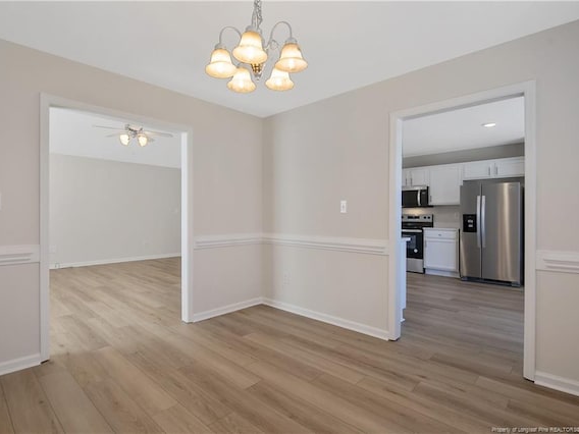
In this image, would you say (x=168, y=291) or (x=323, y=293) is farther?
(x=168, y=291)

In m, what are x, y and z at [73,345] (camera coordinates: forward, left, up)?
(2.66, 1.88, -1.12)

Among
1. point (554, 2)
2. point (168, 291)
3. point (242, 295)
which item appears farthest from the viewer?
point (168, 291)

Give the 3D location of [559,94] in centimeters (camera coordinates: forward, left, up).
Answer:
(218, -178, 81)

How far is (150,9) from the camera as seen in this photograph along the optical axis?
6.25ft

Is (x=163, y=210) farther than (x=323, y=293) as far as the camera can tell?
Yes

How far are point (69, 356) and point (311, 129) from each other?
3119mm

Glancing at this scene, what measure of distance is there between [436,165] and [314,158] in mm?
4067

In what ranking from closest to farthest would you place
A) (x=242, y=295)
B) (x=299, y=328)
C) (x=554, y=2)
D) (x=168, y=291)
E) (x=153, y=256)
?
(x=554, y=2), (x=299, y=328), (x=242, y=295), (x=168, y=291), (x=153, y=256)

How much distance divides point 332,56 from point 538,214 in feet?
6.14

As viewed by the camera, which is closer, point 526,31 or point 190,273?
point 526,31

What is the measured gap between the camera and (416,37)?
226cm

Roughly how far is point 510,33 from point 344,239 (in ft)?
6.77

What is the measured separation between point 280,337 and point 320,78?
2.44m

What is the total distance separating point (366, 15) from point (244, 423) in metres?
2.53

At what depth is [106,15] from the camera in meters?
1.95

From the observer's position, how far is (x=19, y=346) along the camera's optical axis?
2.25 metres

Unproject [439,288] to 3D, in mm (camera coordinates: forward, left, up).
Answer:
(5036, -2331, -1119)

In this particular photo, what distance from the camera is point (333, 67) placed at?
2.72m

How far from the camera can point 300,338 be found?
2947 mm

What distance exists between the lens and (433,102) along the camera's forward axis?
2710 mm

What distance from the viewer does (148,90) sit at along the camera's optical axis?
297cm

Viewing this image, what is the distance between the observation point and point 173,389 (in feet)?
6.70
